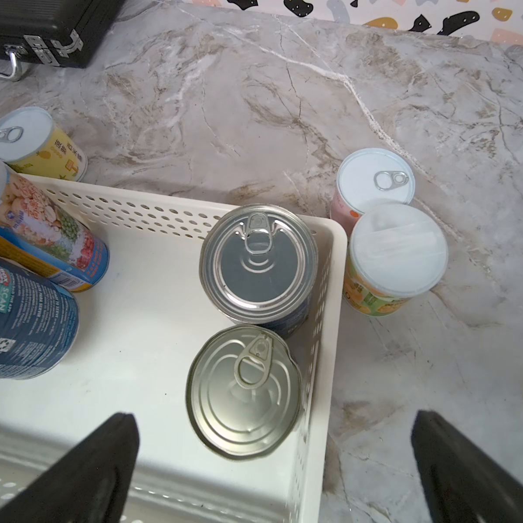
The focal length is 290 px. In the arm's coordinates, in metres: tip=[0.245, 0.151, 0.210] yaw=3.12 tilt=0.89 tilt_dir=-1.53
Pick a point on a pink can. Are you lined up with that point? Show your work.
Pink can: at (375, 186)
Where the gripper would land if it went straight down: (290, 415)
Offset right in the picture ≈ 0.083 m
Offset up in the picture ≈ 0.186 m
Picture right, in the arm's axes = (cos(yaw), sin(yaw)) = (cos(3.12), sin(3.12)) = (-1.000, 0.022)
Picture up, in the arm's axes = (-sin(yaw), cos(yaw)) = (-0.022, -1.000)
Move = offset right × picture right + offset up × picture up = 0.083 × (-1.000, 0.022) + 0.186 × (-0.022, -1.000) = (-0.087, -0.184) m
Goal = tip + move = (0.245, 0.151) + (-0.087, -0.184) = (0.158, -0.033) m
Length of the move = √((-0.087)² + (-0.184)²) = 0.204 m
Lined up (within 0.02 m)? 0.204 ≥ 0.02, so no
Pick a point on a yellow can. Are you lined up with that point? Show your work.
Yellow can: at (39, 142)
Where the gripper would land if it went straight down: (290, 415)
Offset right in the picture ≈ -0.278 m
Offset up in the picture ≈ 0.251 m
Picture right, in the arm's axes = (cos(yaw), sin(yaw)) = (cos(3.12), sin(3.12)) = (-1.000, 0.022)
Picture up, in the arm's axes = (-sin(yaw), cos(yaw)) = (-0.022, -1.000)
Move = offset right × picture right + offset up × picture up = -0.278 × (-1.000, 0.022) + 0.251 × (-0.022, -1.000) = (0.272, -0.257) m
Goal = tip + move = (0.245, 0.151) + (0.272, -0.257) = (0.517, -0.106) m
Length of the move = √(0.272² + (-0.257)²) = 0.374 m
Lined up (within 0.02 m)? 0.374 ≥ 0.02, so no
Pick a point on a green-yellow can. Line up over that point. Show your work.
Green-yellow can: at (395, 258)
Where the gripper would land if it went straight down: (290, 415)
Offset right in the picture ≈ 0.083 m
Offset up in the picture ≈ 0.104 m
Picture right, in the arm's axes = (cos(yaw), sin(yaw)) = (cos(3.12), sin(3.12)) = (-1.000, 0.022)
Picture up, in the arm's axes = (-sin(yaw), cos(yaw)) = (-0.022, -1.000)
Move = offset right × picture right + offset up × picture up = 0.083 × (-1.000, 0.022) + 0.104 × (-0.022, -1.000) = (-0.085, -0.102) m
Goal = tip + move = (0.245, 0.151) + (-0.085, -0.102) = (0.160, 0.049) m
Length of the move = √((-0.085)² + (-0.102)²) = 0.133 m
Lined up before the move (within 0.02 m)? 0.133 ≥ 0.02, so no
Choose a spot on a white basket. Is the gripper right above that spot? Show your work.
White basket: at (336, 271)
Where the gripper would land if it went straight down: (290, 415)
Offset right in the picture ≈ 0.036 m
Offset up in the picture ≈ 0.094 m
Picture right, in the arm's axes = (cos(yaw), sin(yaw)) = (cos(3.12), sin(3.12)) = (-1.000, 0.022)
Picture up, in the arm's axes = (-sin(yaw), cos(yaw)) = (-0.022, -1.000)
Move = offset right × picture right + offset up × picture up = 0.036 × (-1.000, 0.022) + 0.094 × (-0.022, -1.000) = (-0.038, -0.093) m
Goal = tip + move = (0.245, 0.151) + (-0.038, -0.093) = (0.207, 0.058) m
Length of the move = √((-0.038)² + (-0.093)²) = 0.100 m
Lined up (within 0.02 m)? 0.100 ≥ 0.02, so no
